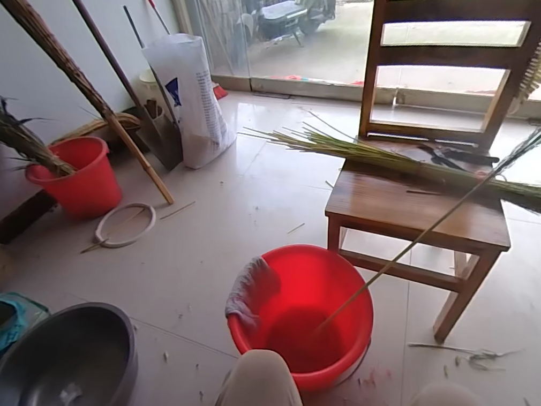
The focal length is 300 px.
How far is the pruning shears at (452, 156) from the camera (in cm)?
81.2
